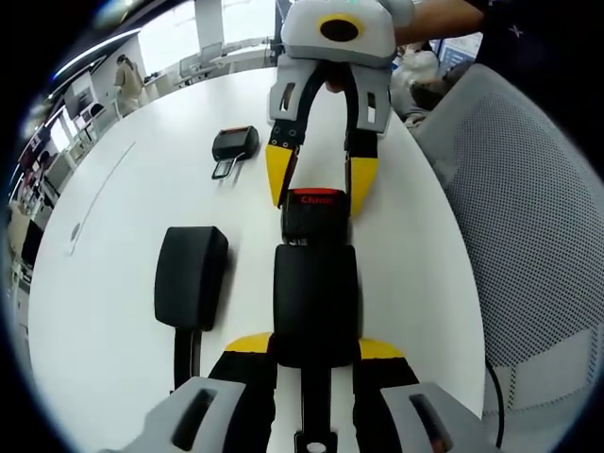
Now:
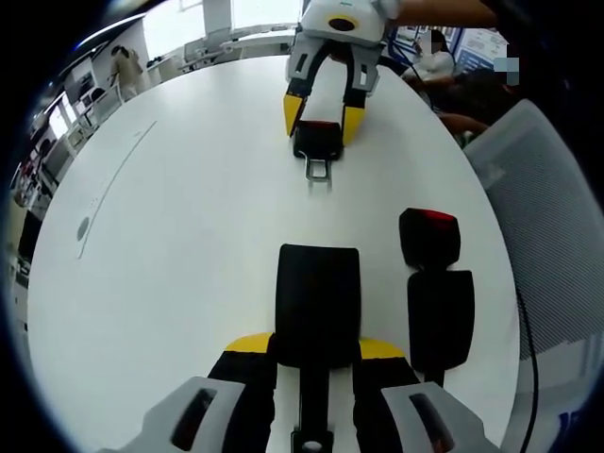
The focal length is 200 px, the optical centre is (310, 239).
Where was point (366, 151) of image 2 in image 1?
hidden
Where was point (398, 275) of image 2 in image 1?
hidden
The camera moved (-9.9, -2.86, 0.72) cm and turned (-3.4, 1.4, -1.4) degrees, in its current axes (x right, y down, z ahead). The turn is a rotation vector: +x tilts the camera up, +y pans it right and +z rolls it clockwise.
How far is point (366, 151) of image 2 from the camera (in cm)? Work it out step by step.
Same point in image 1: hidden, so can't triangulate
Depth by eye ≈ 20.7 cm
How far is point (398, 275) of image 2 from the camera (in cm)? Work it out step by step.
Same point in image 1: hidden, so can't triangulate
Depth by eye ≈ 14.9 cm
